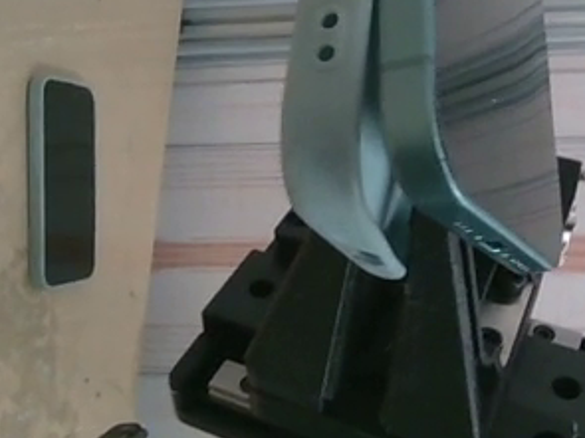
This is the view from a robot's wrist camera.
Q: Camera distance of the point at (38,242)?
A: 55.5 centimetres
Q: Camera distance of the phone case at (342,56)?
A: 9.8 centimetres
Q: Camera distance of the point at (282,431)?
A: 17.6 centimetres
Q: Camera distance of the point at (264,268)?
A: 19.6 centimetres
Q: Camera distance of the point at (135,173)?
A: 71.3 centimetres
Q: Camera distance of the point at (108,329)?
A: 66.6 centimetres
